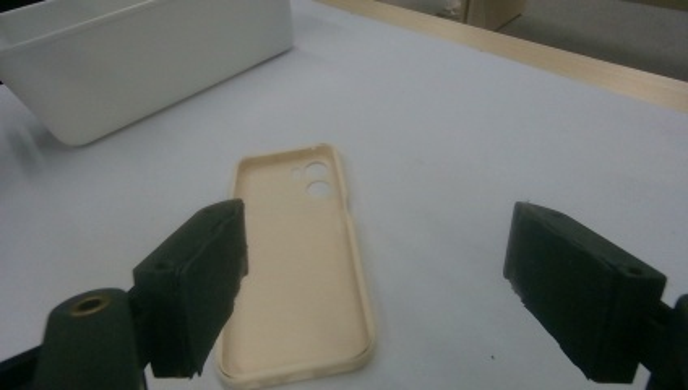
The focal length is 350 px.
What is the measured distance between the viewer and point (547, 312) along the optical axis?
3.17 inches

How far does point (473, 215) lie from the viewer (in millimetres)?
231

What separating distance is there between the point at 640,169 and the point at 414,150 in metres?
0.156

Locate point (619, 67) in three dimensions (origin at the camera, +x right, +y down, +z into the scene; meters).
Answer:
(0.292, -0.135, 0.371)

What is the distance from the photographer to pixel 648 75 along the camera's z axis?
356 mm

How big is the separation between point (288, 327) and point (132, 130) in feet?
0.845

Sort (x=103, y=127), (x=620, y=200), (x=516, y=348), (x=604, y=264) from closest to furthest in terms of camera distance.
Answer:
(x=604, y=264) < (x=516, y=348) < (x=620, y=200) < (x=103, y=127)

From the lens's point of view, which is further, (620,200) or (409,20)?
(409,20)

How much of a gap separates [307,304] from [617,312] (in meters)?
0.156

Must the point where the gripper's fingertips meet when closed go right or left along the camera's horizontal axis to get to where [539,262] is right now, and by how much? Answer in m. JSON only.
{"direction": "right", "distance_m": 0.037}

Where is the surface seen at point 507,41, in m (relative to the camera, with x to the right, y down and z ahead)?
(0.202, -0.189, 0.434)

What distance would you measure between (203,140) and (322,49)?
0.187 meters

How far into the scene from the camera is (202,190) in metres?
0.269

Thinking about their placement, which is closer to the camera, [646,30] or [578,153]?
[578,153]

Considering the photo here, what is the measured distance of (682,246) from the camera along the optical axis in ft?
0.659

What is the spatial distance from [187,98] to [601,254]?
38.0 centimetres

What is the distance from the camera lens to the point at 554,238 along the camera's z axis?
0.078 m

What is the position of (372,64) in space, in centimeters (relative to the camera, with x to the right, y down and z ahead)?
(3.1, -14.1, 38.1)

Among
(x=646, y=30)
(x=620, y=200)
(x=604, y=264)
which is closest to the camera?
(x=604, y=264)

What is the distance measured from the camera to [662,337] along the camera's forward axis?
0.199 feet

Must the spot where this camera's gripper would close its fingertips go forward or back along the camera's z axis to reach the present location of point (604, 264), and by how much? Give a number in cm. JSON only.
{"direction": "back", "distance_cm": 4.7}

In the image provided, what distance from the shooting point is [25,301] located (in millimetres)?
217

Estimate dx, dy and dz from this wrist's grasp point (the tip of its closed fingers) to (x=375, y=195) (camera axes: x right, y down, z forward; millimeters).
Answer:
(14, -6, 138)

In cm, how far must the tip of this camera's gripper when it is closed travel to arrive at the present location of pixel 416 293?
10.3

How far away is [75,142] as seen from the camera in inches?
12.28

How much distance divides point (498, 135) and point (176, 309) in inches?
10.93

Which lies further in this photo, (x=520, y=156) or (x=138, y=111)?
(x=138, y=111)
